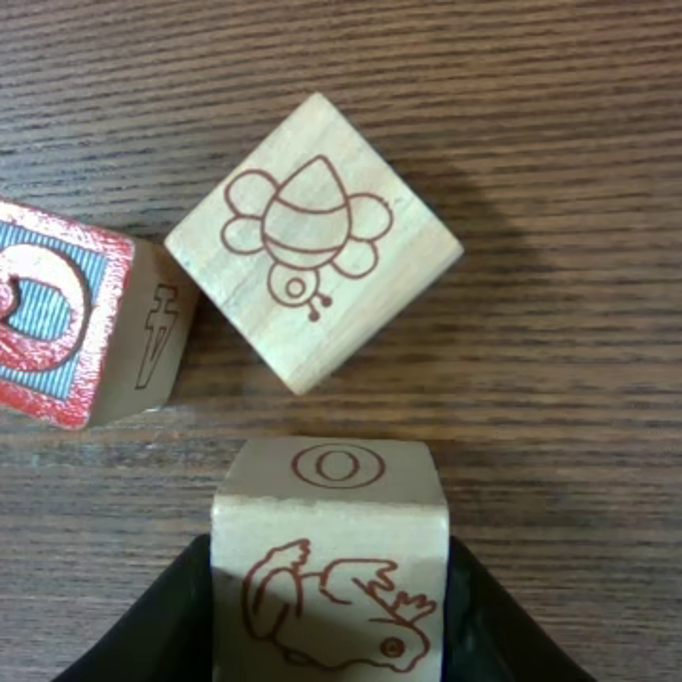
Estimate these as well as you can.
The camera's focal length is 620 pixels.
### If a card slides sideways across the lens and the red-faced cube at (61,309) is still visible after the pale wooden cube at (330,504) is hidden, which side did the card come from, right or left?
right

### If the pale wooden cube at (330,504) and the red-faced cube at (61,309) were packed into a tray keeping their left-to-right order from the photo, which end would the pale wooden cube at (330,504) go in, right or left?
right

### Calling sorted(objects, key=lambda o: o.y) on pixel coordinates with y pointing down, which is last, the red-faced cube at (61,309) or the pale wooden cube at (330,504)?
the pale wooden cube

